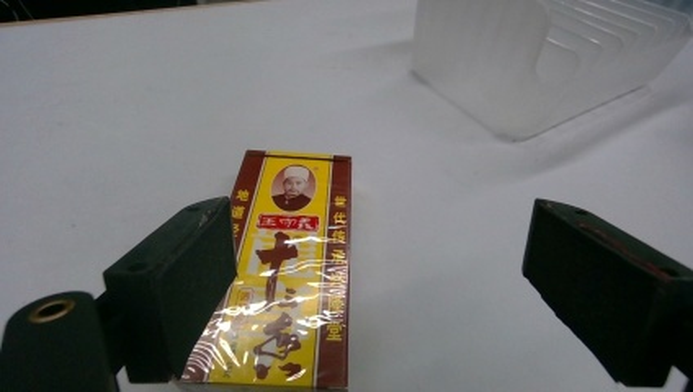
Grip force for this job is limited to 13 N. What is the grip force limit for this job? 13 N
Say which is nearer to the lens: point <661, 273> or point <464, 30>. point <661, 273>
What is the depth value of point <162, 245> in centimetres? 7.1 cm
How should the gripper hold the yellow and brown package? Gently by its sides, without crushing it
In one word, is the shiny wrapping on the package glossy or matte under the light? Glossy
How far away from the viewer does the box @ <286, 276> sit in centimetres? 14.6 cm
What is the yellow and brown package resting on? It is resting on a white tabletop.
